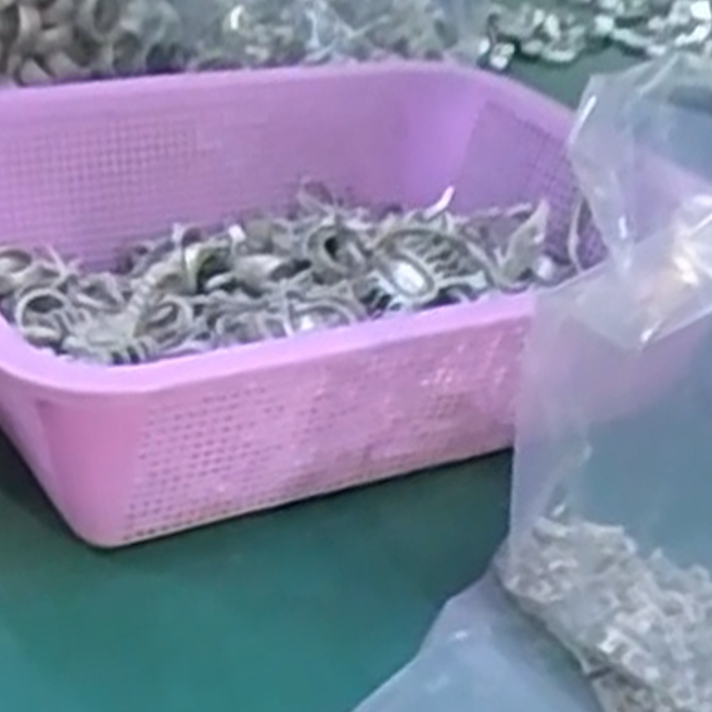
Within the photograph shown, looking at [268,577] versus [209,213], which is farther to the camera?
[209,213]

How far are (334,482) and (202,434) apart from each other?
0.235 ft

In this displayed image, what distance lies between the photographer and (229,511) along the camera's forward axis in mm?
424

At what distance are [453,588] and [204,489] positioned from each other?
8.1 cm

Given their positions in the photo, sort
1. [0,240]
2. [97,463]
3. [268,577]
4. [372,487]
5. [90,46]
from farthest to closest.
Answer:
1. [90,46]
2. [0,240]
3. [372,487]
4. [268,577]
5. [97,463]

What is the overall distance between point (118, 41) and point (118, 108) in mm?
109

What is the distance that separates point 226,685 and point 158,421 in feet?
0.249

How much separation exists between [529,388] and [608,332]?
0.096 ft

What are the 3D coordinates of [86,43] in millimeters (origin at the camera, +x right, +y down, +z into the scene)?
(-126, -145, 631)

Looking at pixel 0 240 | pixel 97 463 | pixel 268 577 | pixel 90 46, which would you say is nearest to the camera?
pixel 97 463

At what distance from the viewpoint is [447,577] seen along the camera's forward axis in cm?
41.3

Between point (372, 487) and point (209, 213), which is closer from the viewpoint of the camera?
point (372, 487)

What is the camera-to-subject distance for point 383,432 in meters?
0.436

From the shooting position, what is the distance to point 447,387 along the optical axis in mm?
438

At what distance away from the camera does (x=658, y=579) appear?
40.2 cm

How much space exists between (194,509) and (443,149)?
0.271 m

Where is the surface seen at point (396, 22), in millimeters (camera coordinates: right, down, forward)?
(19, -162, 674)

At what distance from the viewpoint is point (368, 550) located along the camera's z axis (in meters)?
0.425

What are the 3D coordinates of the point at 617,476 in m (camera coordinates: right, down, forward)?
(0.085, 0.040, 0.442)

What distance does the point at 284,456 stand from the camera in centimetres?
41.6

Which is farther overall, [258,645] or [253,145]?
[253,145]

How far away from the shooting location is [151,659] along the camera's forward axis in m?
0.364

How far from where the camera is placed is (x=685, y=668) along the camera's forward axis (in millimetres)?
367
